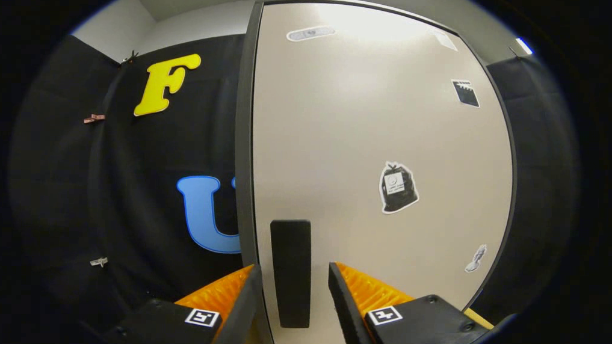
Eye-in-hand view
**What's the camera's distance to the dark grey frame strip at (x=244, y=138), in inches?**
Approximately 6.7 in.

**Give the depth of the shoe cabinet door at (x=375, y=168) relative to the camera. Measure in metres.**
Approximately 0.179 m.

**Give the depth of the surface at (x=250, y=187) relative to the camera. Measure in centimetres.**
Approximately 16.5 cm.

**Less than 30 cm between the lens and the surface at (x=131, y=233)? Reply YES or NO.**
NO.

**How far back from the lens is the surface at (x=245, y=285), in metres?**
Approximately 0.100 m.

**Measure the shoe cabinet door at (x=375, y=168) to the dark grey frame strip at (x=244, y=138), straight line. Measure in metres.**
Approximately 0.125 m.

